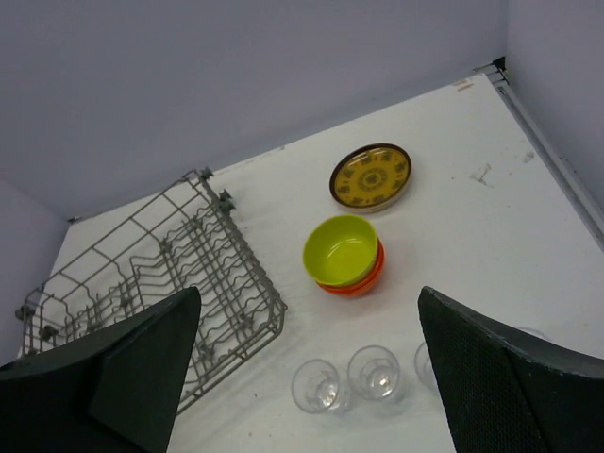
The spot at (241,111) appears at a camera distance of 80 cm.
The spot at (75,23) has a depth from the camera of 64 cm.
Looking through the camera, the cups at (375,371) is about 50 cm away.
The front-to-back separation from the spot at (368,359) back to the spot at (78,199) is 47 cm.
